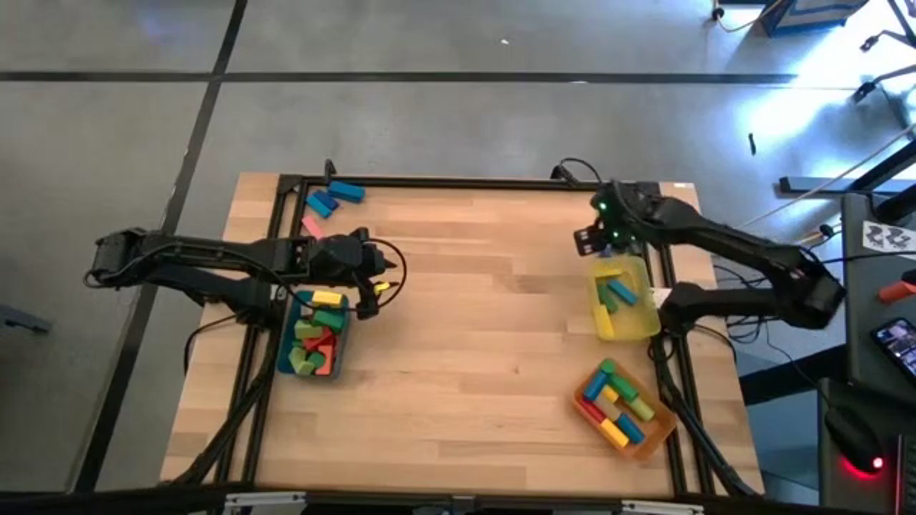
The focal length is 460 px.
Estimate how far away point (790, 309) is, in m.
0.693
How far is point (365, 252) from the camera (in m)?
0.845
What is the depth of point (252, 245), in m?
0.766
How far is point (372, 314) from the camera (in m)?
0.860
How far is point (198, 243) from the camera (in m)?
0.730
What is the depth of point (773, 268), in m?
0.681
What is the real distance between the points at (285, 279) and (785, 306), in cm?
79.8
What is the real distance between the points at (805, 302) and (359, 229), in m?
0.762
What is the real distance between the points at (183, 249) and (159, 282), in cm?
12.0
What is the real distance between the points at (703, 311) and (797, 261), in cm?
23.2
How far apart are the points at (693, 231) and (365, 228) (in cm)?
59.5
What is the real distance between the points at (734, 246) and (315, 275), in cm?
69.6
